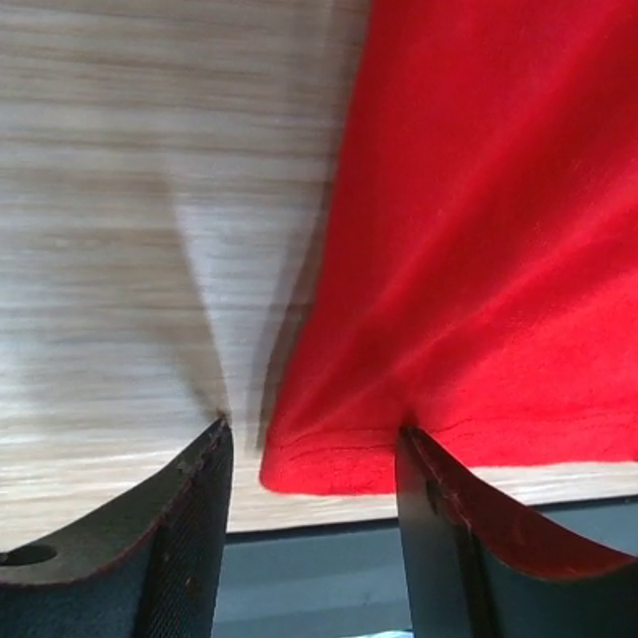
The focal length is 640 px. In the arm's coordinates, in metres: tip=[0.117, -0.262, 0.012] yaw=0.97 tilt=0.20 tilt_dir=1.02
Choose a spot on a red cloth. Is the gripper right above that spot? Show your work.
Red cloth: pixel (585, 250)
Where the gripper would land: (317, 436)
Error right in the picture ≈ 0.049 m
Error up in the picture ≈ 0.052 m
Picture right, in the arm's axes = (cos(yaw), sin(yaw)) = (cos(0.97), sin(0.97)) = (0.565, 0.825)
Picture up, in the arm's axes = (-sin(yaw), cos(yaw)) = (-0.825, 0.565)
Move = error right × picture right + error up × picture up = 0.049 × (0.565, 0.825) + 0.052 × (-0.825, 0.565) = (-0.015, 0.070) m
Goal = tip + move = (0.117, -0.262) + (-0.015, 0.070) = (0.102, -0.192) m
Length of the move = √((-0.015)² + 0.070²) = 0.072 m
Lined up (within 0.02 m)? 0.072 ≥ 0.02, so no
